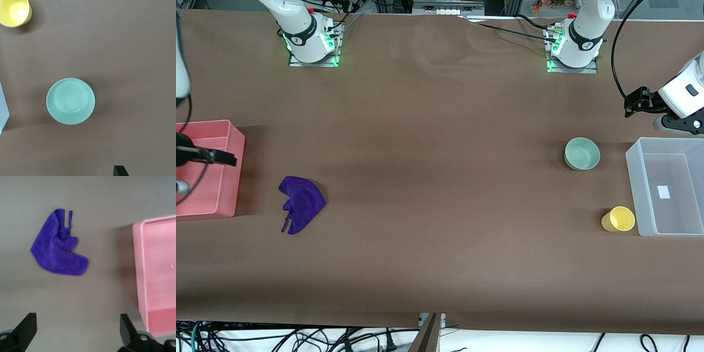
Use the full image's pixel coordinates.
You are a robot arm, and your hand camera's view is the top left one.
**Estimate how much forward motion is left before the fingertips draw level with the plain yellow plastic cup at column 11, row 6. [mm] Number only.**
336

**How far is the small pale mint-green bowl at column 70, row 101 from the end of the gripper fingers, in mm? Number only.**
386

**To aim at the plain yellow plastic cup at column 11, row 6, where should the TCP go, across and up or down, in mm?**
left by 122, then up by 237

